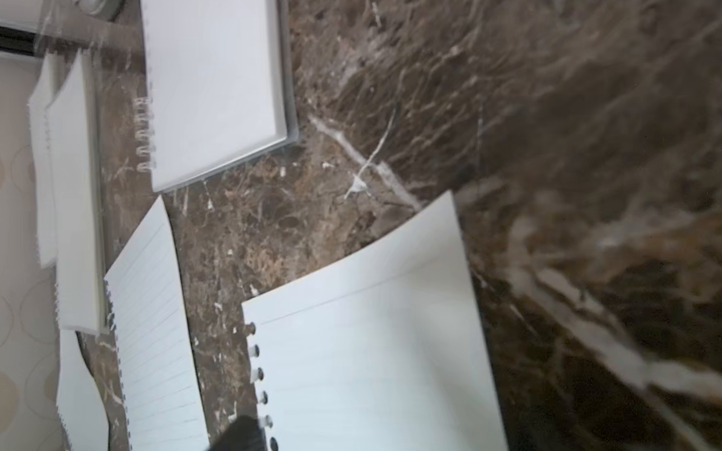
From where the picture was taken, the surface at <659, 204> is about 7.4 cm away.
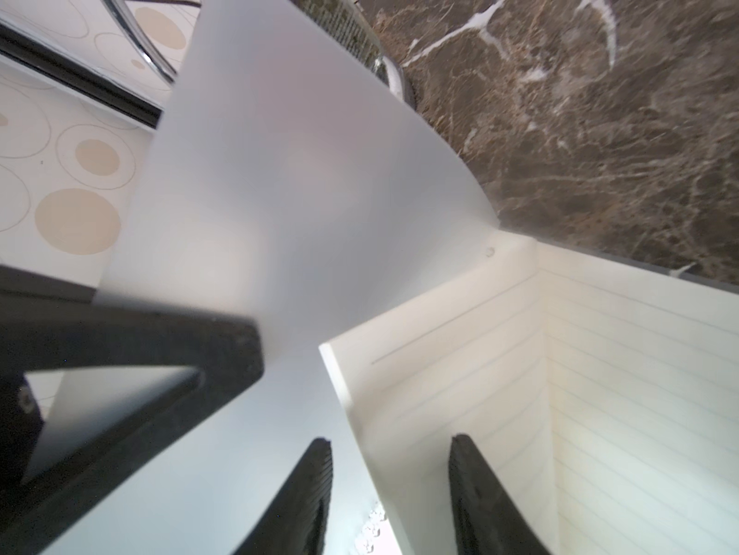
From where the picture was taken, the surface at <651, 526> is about 10.9 cm away.
